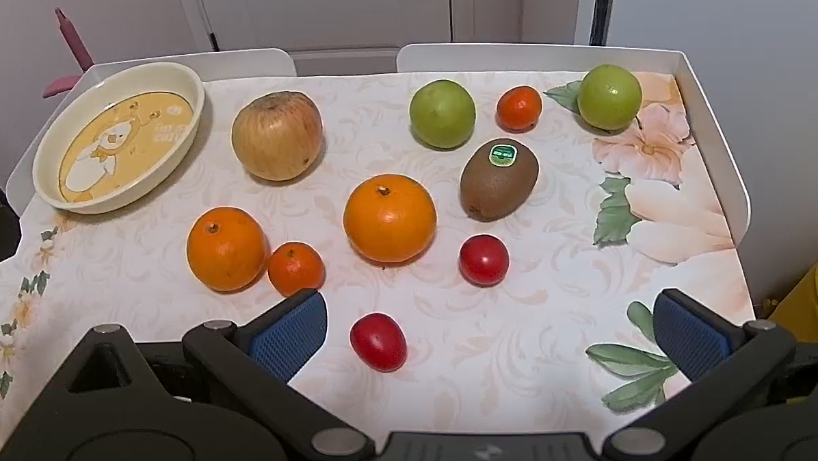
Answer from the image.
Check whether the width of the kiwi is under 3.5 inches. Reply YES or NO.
YES
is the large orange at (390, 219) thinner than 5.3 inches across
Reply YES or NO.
YES
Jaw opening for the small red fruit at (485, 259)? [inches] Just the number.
1.3
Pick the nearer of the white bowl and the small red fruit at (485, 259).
small red fruit
